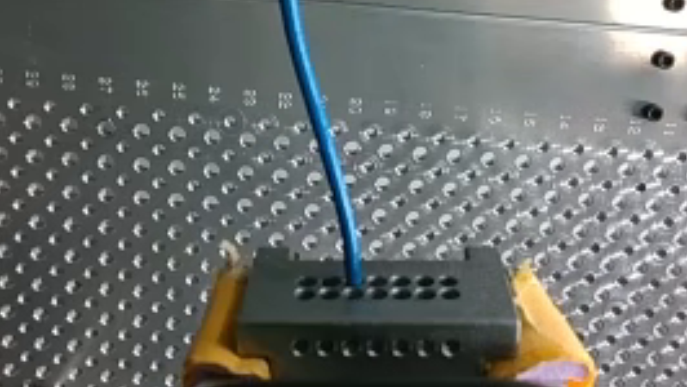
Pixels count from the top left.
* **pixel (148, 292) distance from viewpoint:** 48 centimeters
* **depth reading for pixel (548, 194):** 46 centimeters
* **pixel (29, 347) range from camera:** 49 centimeters
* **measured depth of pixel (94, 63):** 43 centimeters
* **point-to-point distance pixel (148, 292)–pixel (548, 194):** 25 centimeters
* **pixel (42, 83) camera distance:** 44 centimeters
